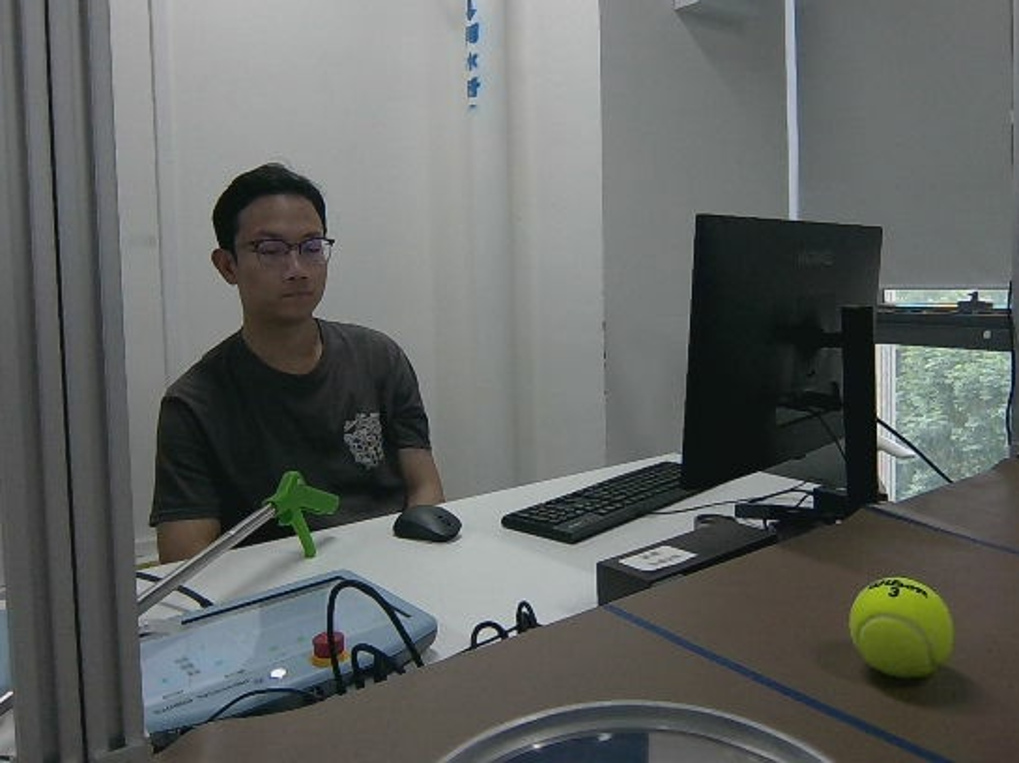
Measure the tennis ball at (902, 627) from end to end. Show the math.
Actual size: about 6.8 cm
Opposite edges: (849, 627), (952, 627)
Apparent size = 952 - 849 = 103 px
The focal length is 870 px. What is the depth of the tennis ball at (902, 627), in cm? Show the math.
Distance from the camera = focal length * actual size / apparent size = 870 * 6.8 / 103 = 57.4 cm
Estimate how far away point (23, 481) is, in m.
0.46
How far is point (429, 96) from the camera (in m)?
2.71
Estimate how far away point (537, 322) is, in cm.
255.7
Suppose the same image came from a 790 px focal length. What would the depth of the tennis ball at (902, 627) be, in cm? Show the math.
Distance from the camera = focal length * actual size / apparent size = 790 * 6.8 / 103 = 52.2 cm
